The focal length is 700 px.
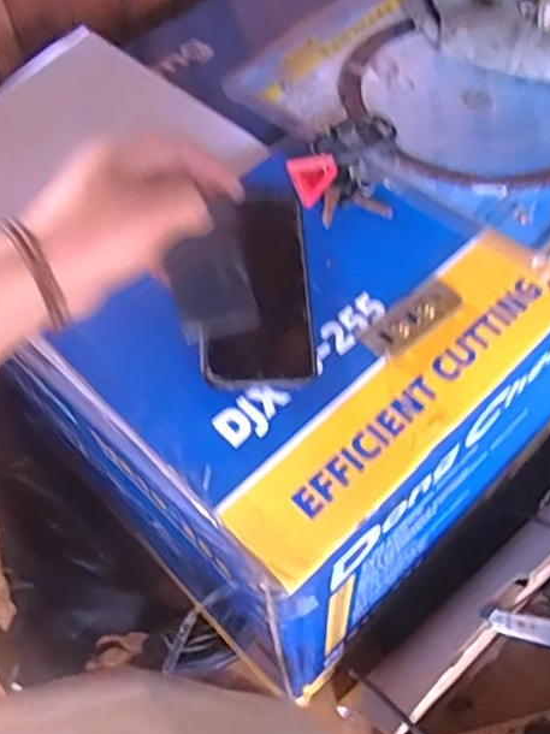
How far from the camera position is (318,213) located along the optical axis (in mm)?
539

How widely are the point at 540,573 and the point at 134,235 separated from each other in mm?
518

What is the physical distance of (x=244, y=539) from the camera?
1.370ft

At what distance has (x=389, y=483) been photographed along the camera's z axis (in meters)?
0.433

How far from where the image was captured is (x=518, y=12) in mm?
632

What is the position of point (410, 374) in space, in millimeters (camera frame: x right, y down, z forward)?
(91, 5, 469)

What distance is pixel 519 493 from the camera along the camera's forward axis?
87.6 cm

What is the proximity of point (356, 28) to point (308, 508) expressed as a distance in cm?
47.4

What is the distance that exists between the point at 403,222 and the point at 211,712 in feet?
1.259

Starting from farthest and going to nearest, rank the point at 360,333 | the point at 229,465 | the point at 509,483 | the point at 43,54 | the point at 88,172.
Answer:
the point at 509,483, the point at 43,54, the point at 360,333, the point at 229,465, the point at 88,172

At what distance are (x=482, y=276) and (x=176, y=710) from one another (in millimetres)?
372

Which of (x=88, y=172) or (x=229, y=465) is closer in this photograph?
(x=88, y=172)

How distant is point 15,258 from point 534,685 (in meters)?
0.677

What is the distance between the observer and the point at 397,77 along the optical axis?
2.081ft

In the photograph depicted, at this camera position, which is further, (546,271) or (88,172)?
(546,271)

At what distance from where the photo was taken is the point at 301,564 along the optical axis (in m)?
0.408

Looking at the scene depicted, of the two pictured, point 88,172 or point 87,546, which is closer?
point 88,172

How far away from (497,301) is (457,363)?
0.064 meters

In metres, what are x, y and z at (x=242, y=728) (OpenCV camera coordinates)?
(-0.022, 0.240, 0.459)

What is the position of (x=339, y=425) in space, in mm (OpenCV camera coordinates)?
(42, 38, 452)

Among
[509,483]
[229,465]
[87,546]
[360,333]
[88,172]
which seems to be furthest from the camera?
[509,483]

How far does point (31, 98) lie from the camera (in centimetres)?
66.6

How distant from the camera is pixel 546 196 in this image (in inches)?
21.78
